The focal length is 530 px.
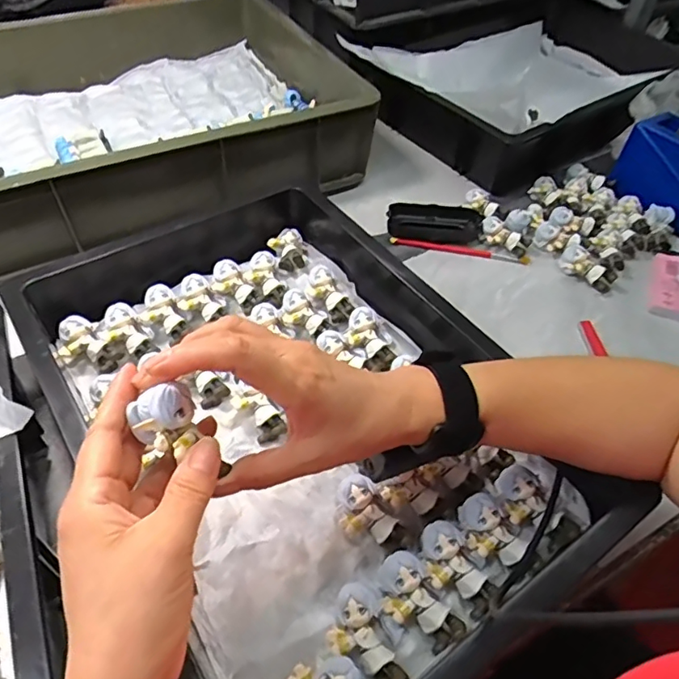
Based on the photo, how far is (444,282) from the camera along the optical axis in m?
0.601

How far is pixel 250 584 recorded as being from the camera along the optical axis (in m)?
0.351

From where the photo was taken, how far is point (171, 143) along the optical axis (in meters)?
0.667

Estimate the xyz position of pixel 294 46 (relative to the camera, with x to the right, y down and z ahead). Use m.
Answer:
(-0.061, -0.399, 0.725)

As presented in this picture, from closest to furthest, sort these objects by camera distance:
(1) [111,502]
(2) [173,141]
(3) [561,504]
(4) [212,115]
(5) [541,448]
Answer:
(1) [111,502] < (5) [541,448] < (3) [561,504] < (2) [173,141] < (4) [212,115]

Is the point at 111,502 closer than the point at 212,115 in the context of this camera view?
Yes

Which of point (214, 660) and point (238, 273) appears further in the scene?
point (238, 273)

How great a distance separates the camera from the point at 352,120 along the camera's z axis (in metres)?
0.649

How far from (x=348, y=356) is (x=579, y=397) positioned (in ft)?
0.686

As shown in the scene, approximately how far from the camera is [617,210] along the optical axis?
1.974 ft

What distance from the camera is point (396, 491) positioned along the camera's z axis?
0.390 meters

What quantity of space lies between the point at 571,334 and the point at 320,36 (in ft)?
2.059

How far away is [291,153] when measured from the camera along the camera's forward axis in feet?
2.025

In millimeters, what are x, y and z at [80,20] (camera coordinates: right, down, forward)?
(-364, -448, 748)

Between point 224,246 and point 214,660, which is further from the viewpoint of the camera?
point 224,246

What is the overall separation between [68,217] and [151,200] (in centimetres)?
9.3

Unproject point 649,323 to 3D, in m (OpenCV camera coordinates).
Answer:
(0.318, -0.016, 0.545)

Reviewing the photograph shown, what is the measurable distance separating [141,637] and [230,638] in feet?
0.462

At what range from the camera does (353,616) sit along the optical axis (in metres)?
0.331

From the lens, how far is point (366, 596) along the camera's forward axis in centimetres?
33.6

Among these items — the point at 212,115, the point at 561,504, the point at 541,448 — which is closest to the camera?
the point at 541,448

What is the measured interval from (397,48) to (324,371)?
63.3 centimetres

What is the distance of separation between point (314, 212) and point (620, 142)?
0.373m
